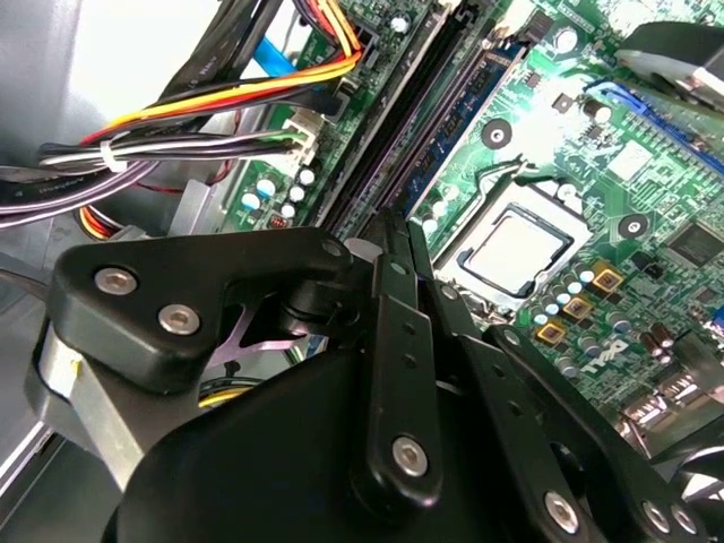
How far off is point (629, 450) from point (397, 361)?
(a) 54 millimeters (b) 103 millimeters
(a) 54 millimeters
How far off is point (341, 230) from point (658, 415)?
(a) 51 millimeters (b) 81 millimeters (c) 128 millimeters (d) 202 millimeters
(d) 202 millimeters
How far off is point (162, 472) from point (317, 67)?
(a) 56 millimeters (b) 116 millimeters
(b) 116 millimeters
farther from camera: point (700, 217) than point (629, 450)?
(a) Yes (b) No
(a) Yes
